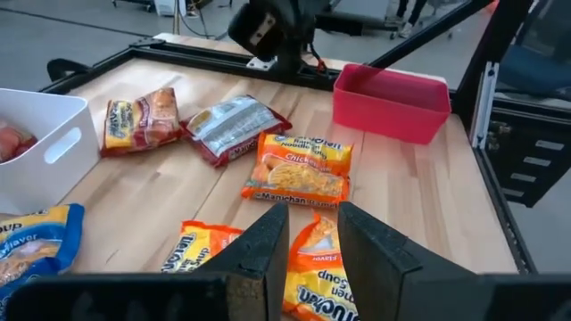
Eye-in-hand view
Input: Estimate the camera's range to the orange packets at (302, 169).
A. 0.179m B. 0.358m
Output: B. 0.358m
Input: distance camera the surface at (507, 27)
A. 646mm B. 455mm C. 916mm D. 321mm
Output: B. 455mm
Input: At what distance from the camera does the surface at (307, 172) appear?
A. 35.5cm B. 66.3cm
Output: A. 35.5cm
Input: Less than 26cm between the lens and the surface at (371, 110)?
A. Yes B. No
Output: B. No
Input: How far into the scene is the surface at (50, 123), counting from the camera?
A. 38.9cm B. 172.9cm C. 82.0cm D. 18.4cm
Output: A. 38.9cm
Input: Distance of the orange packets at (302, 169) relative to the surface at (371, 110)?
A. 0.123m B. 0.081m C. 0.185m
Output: C. 0.185m
